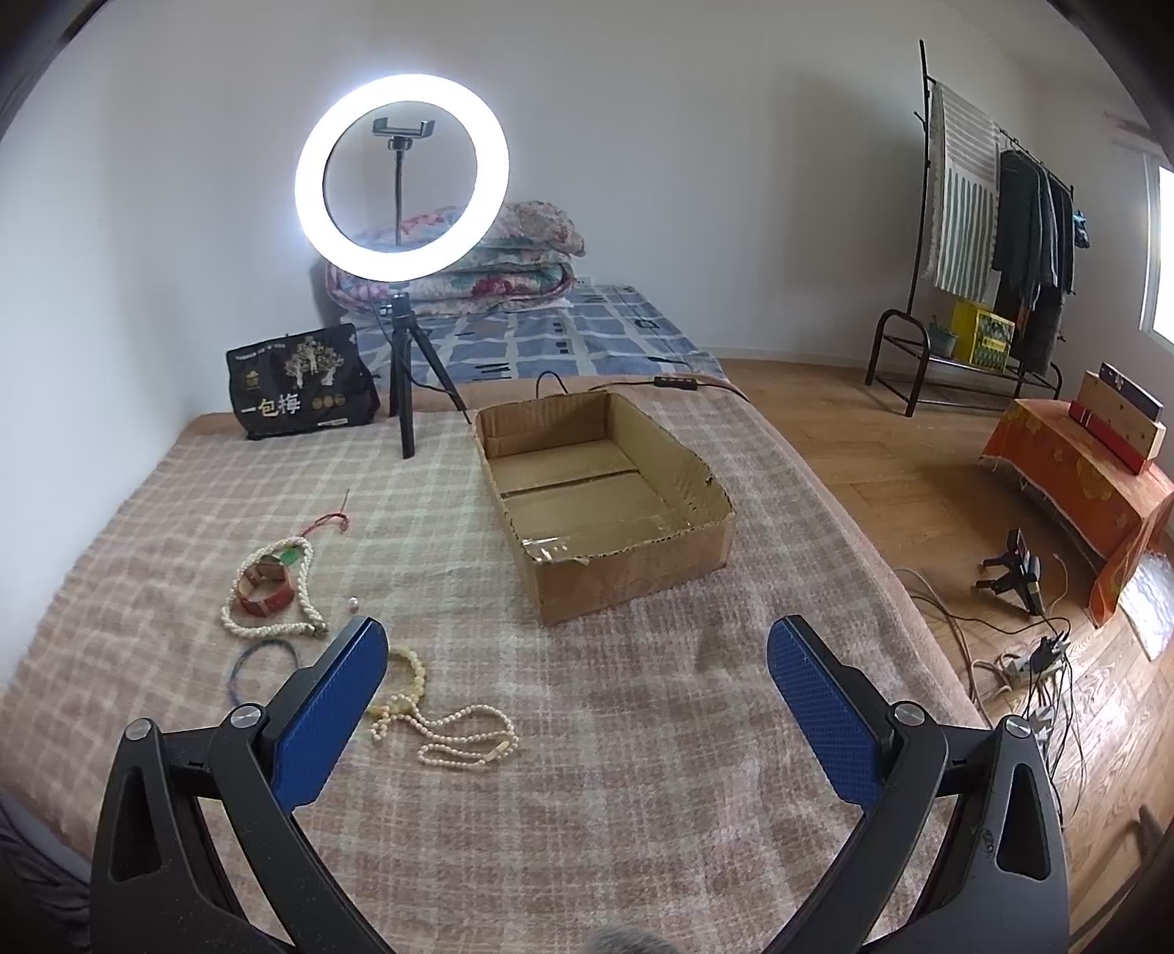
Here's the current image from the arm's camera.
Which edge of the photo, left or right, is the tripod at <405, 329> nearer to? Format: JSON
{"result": "left"}
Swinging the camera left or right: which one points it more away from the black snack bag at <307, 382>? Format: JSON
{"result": "right"}
